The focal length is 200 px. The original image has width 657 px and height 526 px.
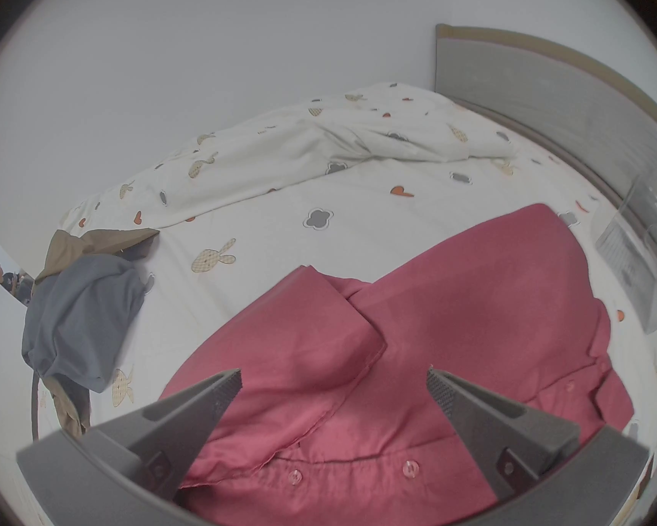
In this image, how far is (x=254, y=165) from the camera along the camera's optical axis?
0.378 meters

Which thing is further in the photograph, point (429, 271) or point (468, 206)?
point (468, 206)

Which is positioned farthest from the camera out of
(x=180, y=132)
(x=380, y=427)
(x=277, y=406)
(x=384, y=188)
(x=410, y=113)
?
(x=180, y=132)

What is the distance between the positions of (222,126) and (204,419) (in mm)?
938

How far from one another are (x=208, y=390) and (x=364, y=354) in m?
0.104

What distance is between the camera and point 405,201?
29.6cm

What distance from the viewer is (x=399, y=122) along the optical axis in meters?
0.367

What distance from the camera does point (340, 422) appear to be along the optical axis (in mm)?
129

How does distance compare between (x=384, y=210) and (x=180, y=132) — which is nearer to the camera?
(x=384, y=210)

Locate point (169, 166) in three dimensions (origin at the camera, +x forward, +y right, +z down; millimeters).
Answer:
(460, -472, -295)

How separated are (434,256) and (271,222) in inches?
10.15

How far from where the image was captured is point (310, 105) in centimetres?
58.1

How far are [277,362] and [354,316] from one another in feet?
0.236

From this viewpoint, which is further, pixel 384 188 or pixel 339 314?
pixel 384 188

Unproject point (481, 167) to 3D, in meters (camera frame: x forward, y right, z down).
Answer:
(0.337, 0.327, -0.211)

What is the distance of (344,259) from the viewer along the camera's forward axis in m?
0.245

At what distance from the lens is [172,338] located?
0.214 meters

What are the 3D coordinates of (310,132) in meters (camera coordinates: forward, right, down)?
(0.355, -0.035, -0.260)

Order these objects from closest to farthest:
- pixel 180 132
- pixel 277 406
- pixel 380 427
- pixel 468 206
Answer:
pixel 380 427, pixel 277 406, pixel 468 206, pixel 180 132

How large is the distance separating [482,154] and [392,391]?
50.2cm

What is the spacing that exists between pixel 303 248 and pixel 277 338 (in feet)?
0.482

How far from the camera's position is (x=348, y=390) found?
0.142m

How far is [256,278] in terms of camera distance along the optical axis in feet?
0.825
